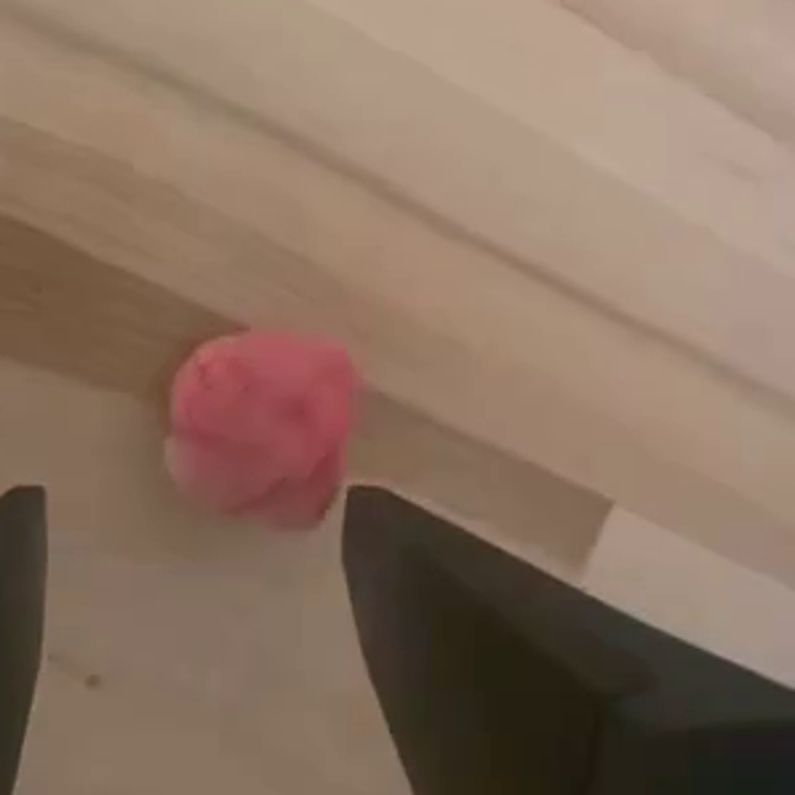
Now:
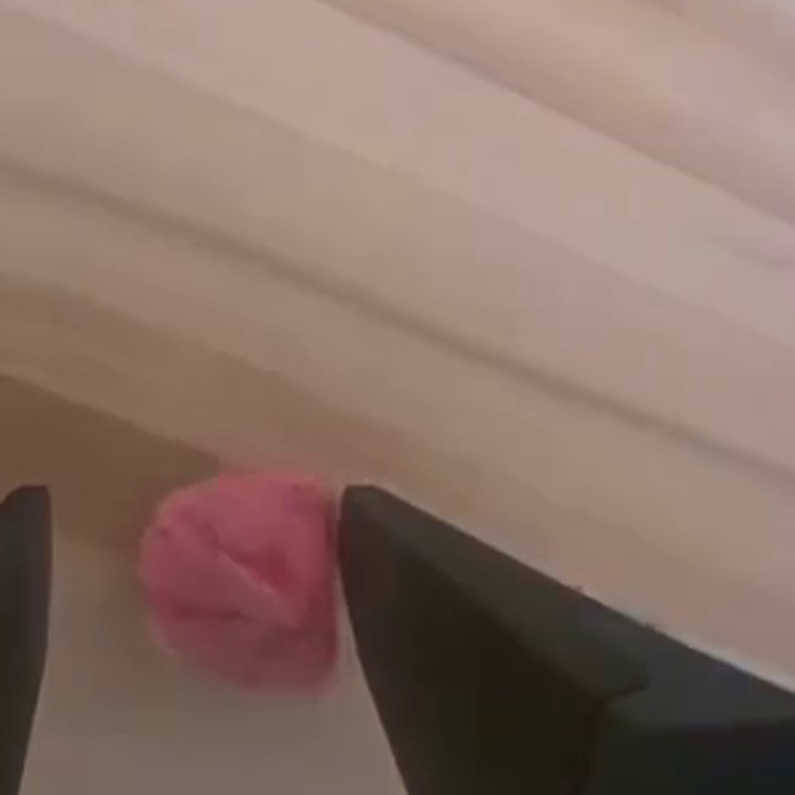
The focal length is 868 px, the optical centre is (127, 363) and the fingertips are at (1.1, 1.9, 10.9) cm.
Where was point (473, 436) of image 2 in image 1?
[469, 320]
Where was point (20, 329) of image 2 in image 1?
[51, 185]
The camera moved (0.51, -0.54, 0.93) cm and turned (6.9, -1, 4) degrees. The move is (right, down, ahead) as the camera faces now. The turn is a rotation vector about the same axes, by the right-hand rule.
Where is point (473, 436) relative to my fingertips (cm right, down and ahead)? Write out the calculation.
Same point in image 1: (469, 320)
Lens distortion: small
Corrected for the turn = (469, 320) rotated by (-6.9, 1, -4) degrees = (486, 400)
Disparity in y = 400 − 436 = -36 px
Pixels from centre = 400 − 363 = 37 px
Depth = (focal length × move down − pixels from centre × move ahead) ÷ disparity = (868 × (-0.54) − 37 × 0.93) ÷ (-36) = (-468.72 − 34.41) ÷ (-36) = -503.13 ÷ (-36) = 14.0 cm
Right of the camera = (x − centre x) × depth ÷ focal length = (473 − 127) × 14.0 ÷ 868 = 5.6 cm
Down from the camera = (y − centre y) × depth ÷ focal length = (436 − 363) × 14.0 ÷ 868 = 1.2 cm
Offset = (right, down, depth) − fingertips = (5.6, 1.2, 14.0) − (1.1, 1.9, 10.9) = (4.5, -0.7, 3.1) cm
Is that point where the fingertips would close? no
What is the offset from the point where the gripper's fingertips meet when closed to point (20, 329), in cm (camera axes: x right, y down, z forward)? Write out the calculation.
Same point in image 1: (51, 185)
Lens distortion: small
Corrected for the turn = (51, 185) rotated by (-6.9, 1, -4) degrees = (59, 297)
Disparity in x = 59 − 20 = 39 px
Pixels from centre = 59 − 127 = -68 px
Depth = (focal length × move right − pixels from centre × move ahead) ÷ disparity = (868 × 0.51 − (-68) × 0.93) ÷ 39 = (442.68 − (-63.24)) ÷ 39 = 505.92 ÷ 39 = 13.0 cm
Right of the camera = (x − centre x) × depth ÷ focal length = (20 − 127) × 13.0 ÷ 868 = -1.6 cm
Down from the camera = (y − centre y) × depth ÷ focal length = (329 − 363) × 13.0 ÷ 868 = -0.5 cm
Offset = (right, down, depth) − fingertips = (-1.6, -0.5, 13.0) − (1.1, 1.9, 10.9) = (-2.7, -2.4, 2.1) cm
Is that point where the fingertips would close? no
